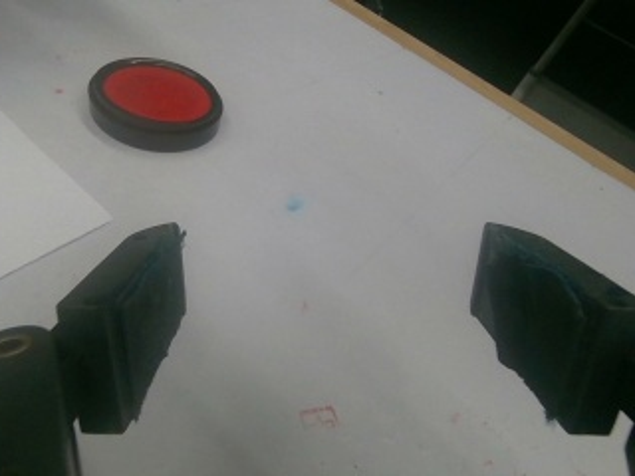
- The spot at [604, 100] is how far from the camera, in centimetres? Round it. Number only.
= 141
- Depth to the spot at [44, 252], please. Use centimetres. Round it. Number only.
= 16
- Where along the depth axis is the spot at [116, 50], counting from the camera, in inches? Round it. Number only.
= 10
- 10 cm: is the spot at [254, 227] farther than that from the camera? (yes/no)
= yes
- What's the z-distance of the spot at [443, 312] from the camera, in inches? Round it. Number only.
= 8
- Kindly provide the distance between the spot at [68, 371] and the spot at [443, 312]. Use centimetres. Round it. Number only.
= 17
